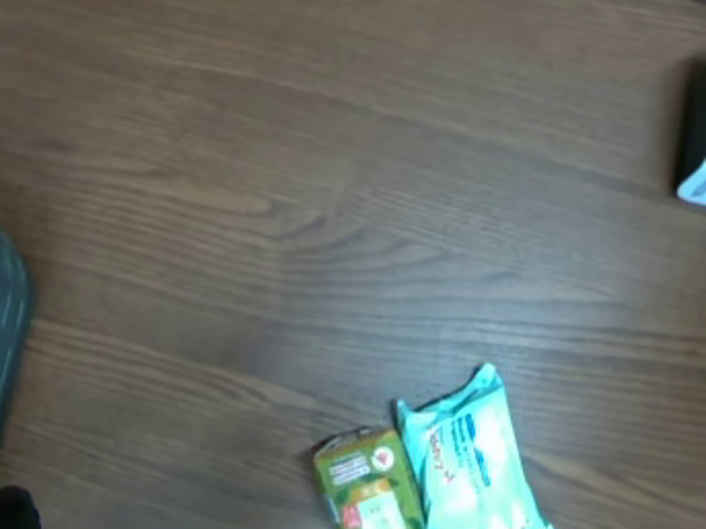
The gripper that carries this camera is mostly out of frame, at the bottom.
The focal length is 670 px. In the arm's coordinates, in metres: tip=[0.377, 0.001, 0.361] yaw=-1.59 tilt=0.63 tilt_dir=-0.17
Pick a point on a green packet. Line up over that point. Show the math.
Green packet: pixel (361, 464)
Spot straight below the gripper: (319, 431)
Gap right in the picture: about 0.025 m
Gap up in the picture: about -0.019 m
Picture right, in the arm's axes = (cos(yaw), sin(yaw)) = (cos(-1.59), sin(-1.59)) = (-0.019, -1.000)
Picture up, in the arm's axes = (-sin(yaw), cos(yaw)) = (1.000, -0.019)
Move = gap right * picture right + gap up * picture up = 0.025 * (-0.019, -1.000) + (-0.019) * (1.000, -0.019) = (-0.019, -0.025) m
Goal = tip + move = (0.377, 0.001) + (-0.019, -0.025) = (0.358, -0.024) m
Distance to move = sqrt((-0.019)^2 + (-0.025)^2) = 0.031 m
Lined up before the move (within 0.02 m)? 0.031 >= 0.02, so no
